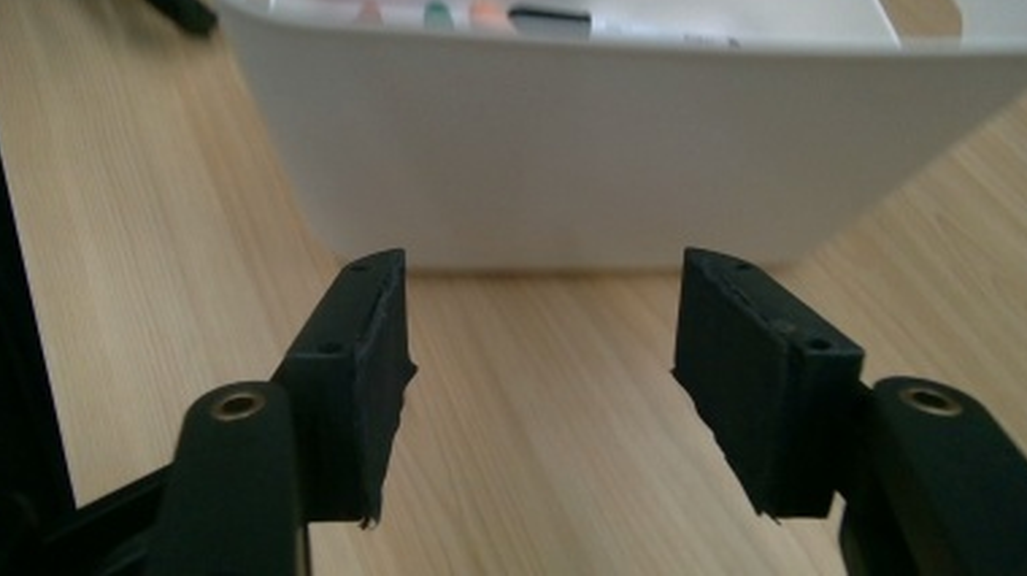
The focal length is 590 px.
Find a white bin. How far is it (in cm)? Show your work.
Location: (487, 150)
Endpoints: (258, 98), (1012, 98)
Apparent span = 1012 - 258 = 754 px
Actual span ≈ 21.9 cm
Depth = focal length × actual span / apparent span = 590 × 21.9 / 754 = 17.1 cm
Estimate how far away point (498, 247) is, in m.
0.239
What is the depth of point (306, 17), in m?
0.131
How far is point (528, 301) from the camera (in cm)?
26.6
